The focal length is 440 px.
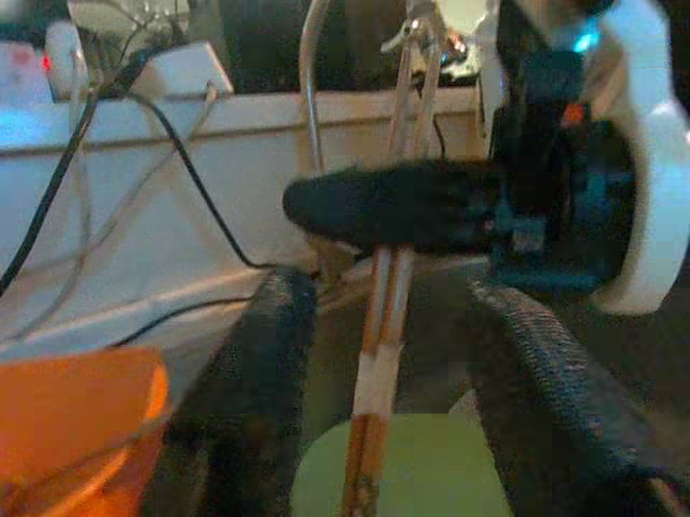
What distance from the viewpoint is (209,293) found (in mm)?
503

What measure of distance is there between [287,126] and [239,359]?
0.49 meters

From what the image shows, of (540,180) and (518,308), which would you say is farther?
(540,180)

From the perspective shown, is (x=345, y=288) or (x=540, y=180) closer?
(x=540, y=180)

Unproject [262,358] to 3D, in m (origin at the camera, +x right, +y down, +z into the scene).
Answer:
(-0.013, 0.015, 0.067)

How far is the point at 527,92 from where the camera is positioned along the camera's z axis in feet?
0.39

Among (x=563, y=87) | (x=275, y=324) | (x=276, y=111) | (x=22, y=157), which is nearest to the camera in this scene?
(x=275, y=324)

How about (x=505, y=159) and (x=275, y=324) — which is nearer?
(x=275, y=324)

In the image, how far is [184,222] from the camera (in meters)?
0.47

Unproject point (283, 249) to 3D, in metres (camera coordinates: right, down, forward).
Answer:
(-0.085, -0.012, 0.566)

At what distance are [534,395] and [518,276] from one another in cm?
8.3

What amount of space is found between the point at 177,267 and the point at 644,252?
1.481ft

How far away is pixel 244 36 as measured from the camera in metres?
0.57

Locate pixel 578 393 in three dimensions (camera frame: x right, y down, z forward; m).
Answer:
(0.033, 0.019, 0.062)

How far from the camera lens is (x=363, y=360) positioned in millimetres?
137

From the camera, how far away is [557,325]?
77 mm

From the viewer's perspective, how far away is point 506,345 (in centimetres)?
7.7

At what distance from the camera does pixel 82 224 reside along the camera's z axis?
0.41m

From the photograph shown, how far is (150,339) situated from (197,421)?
43.5cm

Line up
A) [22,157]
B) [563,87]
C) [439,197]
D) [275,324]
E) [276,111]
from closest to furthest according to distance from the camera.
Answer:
1. [275,324]
2. [563,87]
3. [439,197]
4. [22,157]
5. [276,111]

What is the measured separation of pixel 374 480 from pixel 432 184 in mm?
93

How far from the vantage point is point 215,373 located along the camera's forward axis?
0.07m

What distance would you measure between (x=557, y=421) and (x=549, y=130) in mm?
90
